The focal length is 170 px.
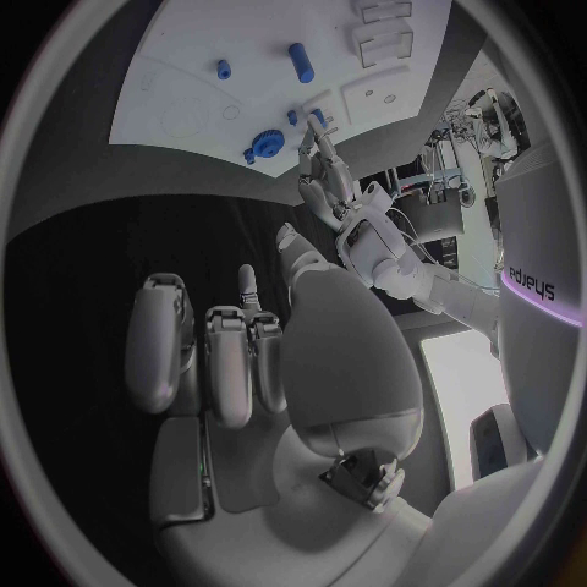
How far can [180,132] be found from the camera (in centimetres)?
15.4

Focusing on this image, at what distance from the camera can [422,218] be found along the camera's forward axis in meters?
1.186

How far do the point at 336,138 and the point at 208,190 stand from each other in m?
0.321

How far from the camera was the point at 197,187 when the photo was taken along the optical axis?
0.313m

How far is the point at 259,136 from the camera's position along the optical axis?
23.3cm

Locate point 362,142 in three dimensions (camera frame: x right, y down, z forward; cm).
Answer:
(19.5, -32.3, 34.5)

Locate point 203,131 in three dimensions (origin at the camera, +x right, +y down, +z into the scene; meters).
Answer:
(-0.124, -0.187, 0.174)

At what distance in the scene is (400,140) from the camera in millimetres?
337

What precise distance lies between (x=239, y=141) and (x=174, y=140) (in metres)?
0.110

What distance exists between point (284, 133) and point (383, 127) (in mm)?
251

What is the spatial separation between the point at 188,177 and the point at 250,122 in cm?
16.0

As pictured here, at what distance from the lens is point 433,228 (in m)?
1.097

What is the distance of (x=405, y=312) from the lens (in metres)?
2.328

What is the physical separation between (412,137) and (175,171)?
0.610 meters

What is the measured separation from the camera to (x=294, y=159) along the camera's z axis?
1.189ft

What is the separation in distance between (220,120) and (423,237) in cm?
170.7

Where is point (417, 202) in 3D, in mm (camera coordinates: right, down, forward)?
(1238, -703, 1218)

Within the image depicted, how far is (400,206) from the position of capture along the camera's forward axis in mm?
1395
